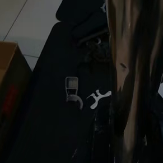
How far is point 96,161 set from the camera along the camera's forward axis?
0.070 meters

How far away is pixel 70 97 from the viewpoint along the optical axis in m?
0.785

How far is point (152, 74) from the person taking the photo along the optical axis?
0.062 meters

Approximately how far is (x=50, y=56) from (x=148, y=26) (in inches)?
34.17

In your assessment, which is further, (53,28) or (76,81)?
(53,28)

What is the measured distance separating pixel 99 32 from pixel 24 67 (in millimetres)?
322

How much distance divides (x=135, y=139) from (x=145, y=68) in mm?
36

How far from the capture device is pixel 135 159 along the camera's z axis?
3.96 inches

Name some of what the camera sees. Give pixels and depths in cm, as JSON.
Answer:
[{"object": "shiny pole", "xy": [130, 86], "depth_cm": 6.4}]

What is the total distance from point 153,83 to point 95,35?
2.853 ft

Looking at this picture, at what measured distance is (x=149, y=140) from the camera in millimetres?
79

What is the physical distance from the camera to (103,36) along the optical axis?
0.927 m

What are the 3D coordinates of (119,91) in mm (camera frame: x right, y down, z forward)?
(12, 3, 68)

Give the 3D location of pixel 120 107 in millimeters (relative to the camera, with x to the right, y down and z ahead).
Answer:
(13, 9, 74)

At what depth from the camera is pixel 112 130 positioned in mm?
83

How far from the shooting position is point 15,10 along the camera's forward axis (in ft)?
3.486
